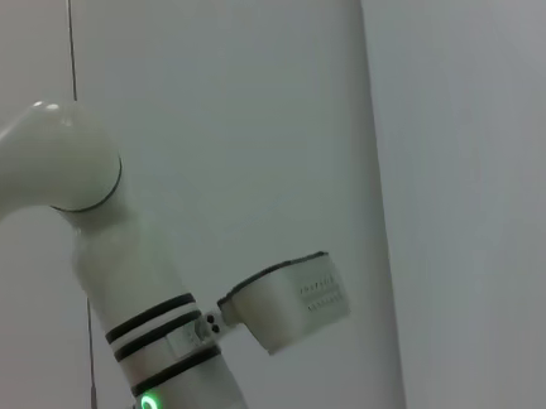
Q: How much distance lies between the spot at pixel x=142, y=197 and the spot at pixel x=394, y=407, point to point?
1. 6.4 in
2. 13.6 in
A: 2.
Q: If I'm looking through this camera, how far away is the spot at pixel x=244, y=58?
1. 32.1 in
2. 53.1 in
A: 1.
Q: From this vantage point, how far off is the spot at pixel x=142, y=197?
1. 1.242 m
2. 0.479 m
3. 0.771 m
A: 3.
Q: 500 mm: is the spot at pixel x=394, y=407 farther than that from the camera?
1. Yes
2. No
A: 1.
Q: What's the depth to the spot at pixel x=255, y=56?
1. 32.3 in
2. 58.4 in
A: 1.
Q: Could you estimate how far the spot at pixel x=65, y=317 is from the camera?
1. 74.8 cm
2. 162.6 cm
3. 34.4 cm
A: 1.
